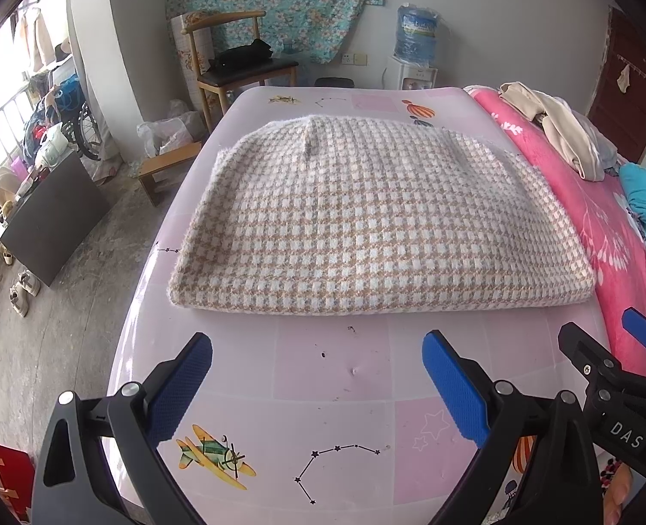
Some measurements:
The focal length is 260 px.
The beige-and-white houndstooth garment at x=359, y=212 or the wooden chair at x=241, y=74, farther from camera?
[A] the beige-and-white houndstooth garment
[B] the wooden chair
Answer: [B] the wooden chair
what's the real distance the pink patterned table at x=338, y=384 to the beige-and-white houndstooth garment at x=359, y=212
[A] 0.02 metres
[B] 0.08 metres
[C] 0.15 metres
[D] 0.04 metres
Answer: [C] 0.15 metres
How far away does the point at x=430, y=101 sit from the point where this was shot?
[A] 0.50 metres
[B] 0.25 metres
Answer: [A] 0.50 metres
